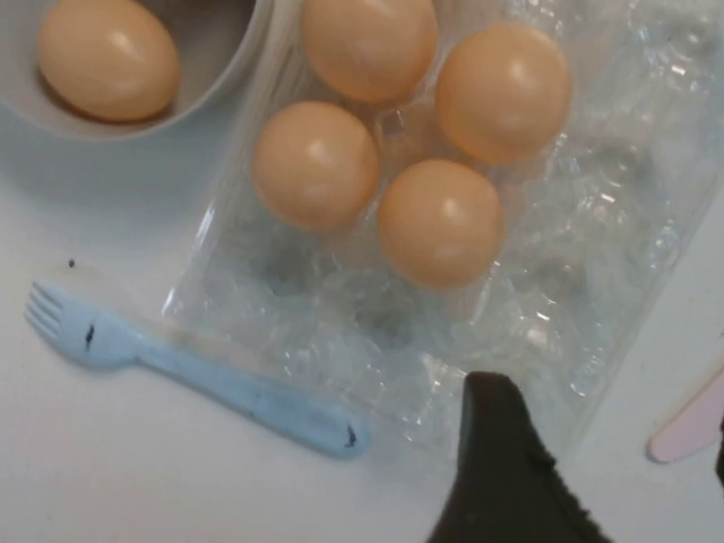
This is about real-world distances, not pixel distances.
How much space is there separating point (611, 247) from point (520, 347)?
53 millimetres

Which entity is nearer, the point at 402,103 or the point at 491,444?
the point at 491,444

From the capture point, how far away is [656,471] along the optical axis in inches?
10.79

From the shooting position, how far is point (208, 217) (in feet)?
0.979

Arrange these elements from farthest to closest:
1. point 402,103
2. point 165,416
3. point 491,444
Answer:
point 165,416, point 402,103, point 491,444

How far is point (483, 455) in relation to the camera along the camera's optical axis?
3.40 inches

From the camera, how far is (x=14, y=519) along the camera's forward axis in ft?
1.134

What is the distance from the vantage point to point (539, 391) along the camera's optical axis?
11.00 inches

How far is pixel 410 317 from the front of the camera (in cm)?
28.6

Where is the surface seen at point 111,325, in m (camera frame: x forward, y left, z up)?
(0.309, 0.113, -0.021)

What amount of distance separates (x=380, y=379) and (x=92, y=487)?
154 millimetres

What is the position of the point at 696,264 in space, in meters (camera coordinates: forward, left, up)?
(0.259, -0.124, 0.005)

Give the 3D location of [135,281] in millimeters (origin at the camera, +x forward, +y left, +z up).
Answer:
(312, 104, -1)

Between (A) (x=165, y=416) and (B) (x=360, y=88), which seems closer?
(B) (x=360, y=88)

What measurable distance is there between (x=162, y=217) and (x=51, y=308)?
0.220ft

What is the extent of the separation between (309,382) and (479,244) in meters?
0.114

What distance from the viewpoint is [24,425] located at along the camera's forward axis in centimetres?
33.6

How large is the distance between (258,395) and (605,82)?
189 millimetres

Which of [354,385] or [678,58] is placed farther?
[354,385]

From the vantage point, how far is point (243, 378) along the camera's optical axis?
301 mm

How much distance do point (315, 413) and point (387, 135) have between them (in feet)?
0.400

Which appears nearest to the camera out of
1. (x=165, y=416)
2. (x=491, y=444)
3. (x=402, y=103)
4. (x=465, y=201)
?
(x=491, y=444)

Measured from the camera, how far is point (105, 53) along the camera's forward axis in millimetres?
250
